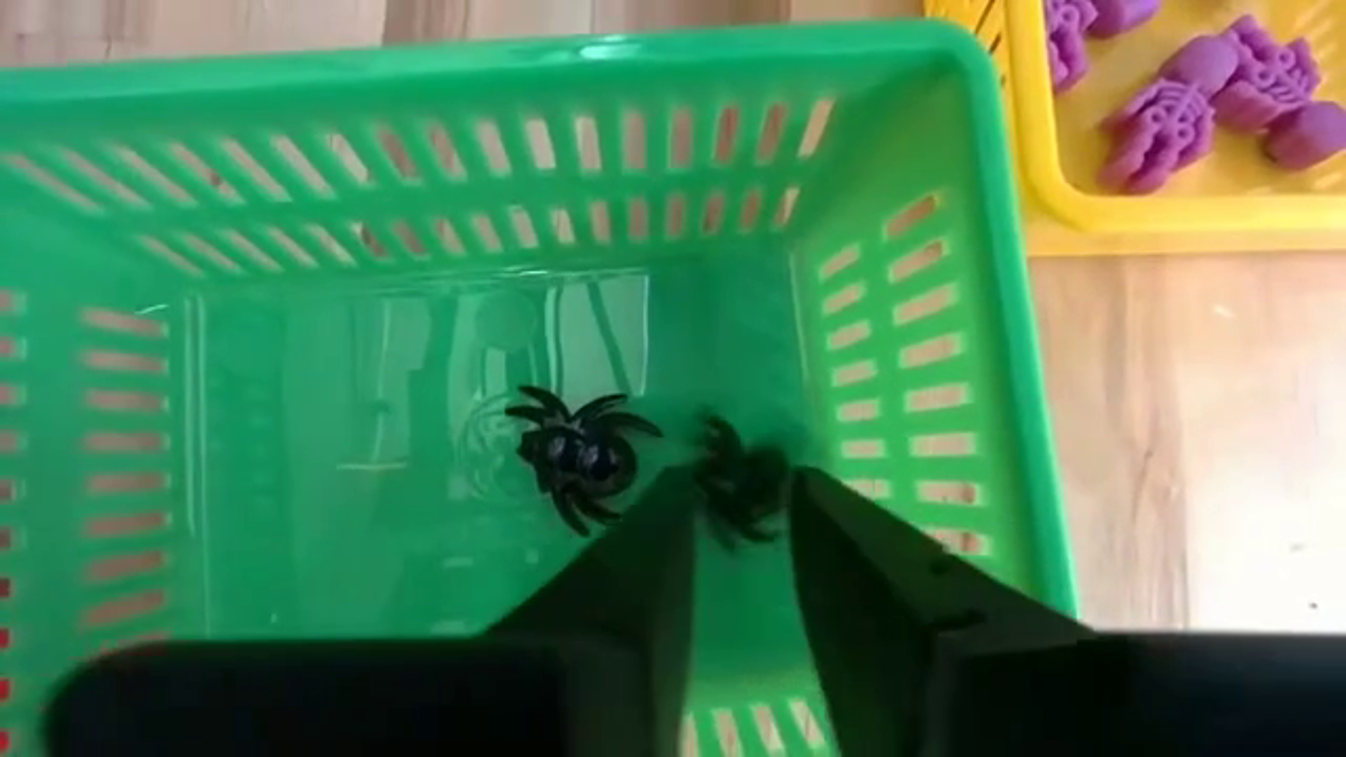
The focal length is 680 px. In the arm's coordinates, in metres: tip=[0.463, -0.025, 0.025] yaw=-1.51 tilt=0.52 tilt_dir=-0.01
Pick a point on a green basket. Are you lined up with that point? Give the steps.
Green basket: pixel (127, 316)
Going straight down, the gripper lands at: (732, 490)
Gap right in the image ≈ -0.112 m
Gap up in the image ≈ 0.031 m
Image right, in the arm's axes = (cos(yaw), sin(yaw)) = (cos(-1.51), sin(-1.51)) = (0.061, -0.998)
Image up, in the arm's axes = (-sin(yaw), cos(yaw)) = (0.998, 0.061)
Move = gap right × image right + gap up × image up = -0.112 × (0.061, -0.998) + 0.031 × (0.998, 0.061) = (0.024, 0.114) m
Goal = tip + move = (0.463, -0.025) + (0.024, 0.114) = (0.487, 0.089) m
Distance to move = √(0.024² + 0.114²) = 0.116 m
Lined up (within 0.02 m)? 0.116 ≥ 0.02, so no
